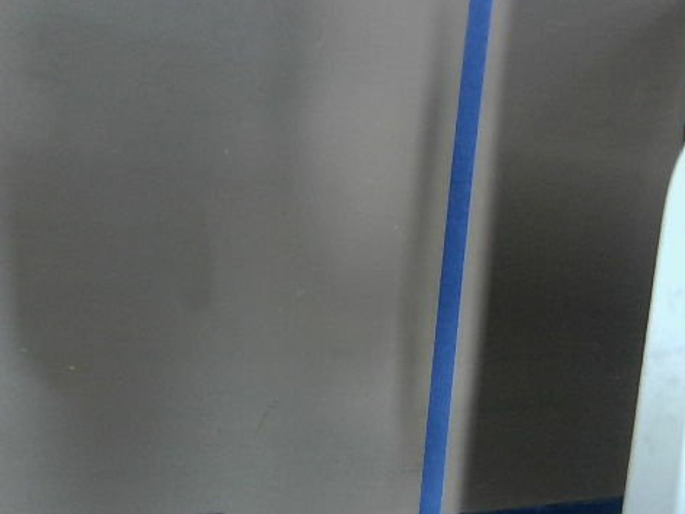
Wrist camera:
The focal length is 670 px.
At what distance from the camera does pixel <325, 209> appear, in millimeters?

243 mm

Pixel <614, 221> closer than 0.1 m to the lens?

no

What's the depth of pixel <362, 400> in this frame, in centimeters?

25.4 cm

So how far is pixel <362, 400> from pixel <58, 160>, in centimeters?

13.3 cm

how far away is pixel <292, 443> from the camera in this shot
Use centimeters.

24.5 cm

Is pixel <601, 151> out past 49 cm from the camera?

no

